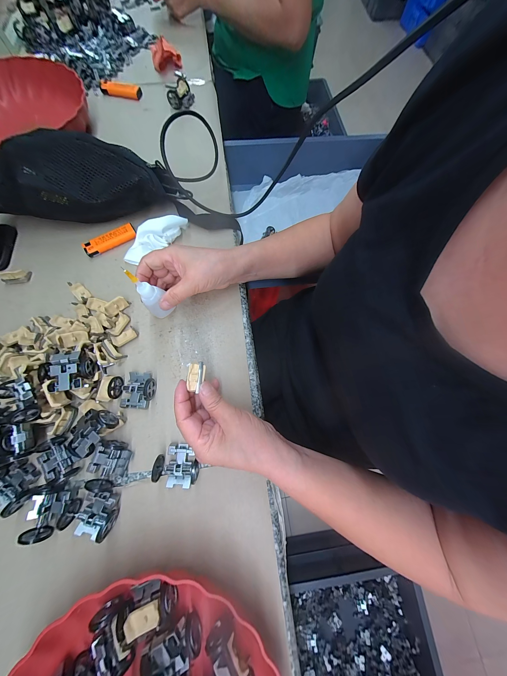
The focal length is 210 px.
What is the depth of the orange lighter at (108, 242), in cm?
34.5
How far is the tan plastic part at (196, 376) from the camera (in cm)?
23.1
